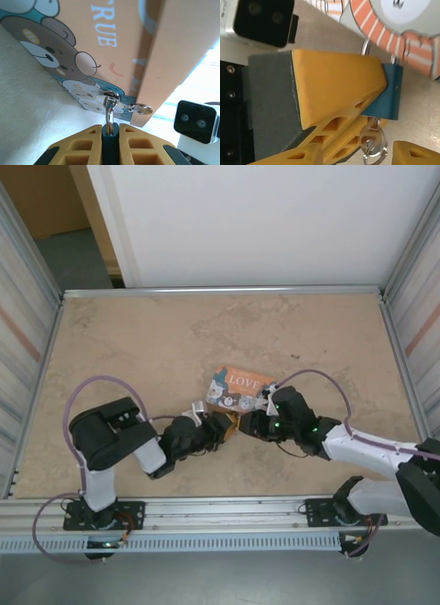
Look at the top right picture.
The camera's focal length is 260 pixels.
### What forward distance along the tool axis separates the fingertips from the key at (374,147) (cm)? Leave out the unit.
2.0

